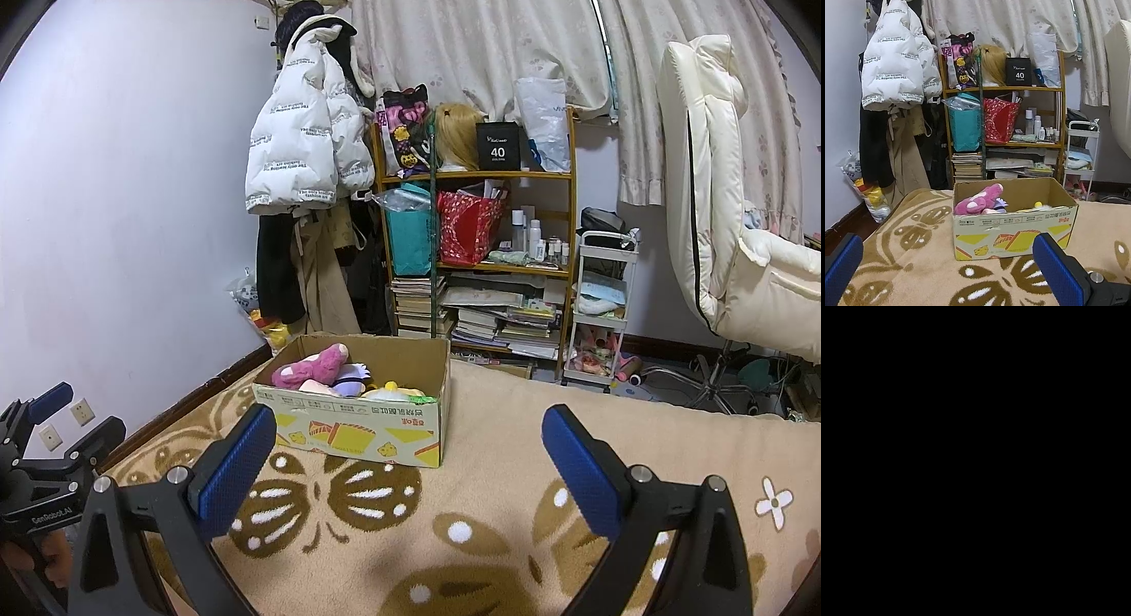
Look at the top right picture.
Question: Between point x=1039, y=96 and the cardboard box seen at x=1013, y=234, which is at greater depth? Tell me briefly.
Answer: I think point x=1039, y=96.

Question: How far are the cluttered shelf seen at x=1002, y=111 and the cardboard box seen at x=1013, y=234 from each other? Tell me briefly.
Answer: It's about 85.7 centimetres.

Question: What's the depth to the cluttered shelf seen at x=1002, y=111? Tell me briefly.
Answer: About 110.9 centimetres from the camera.

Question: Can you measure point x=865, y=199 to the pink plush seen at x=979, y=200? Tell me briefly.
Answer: That's roughly 102.0 centimetres.

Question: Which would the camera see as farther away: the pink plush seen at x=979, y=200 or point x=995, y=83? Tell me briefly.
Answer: Point x=995, y=83 lies farther out.

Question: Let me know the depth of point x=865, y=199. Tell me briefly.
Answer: About 109.2 centimetres.

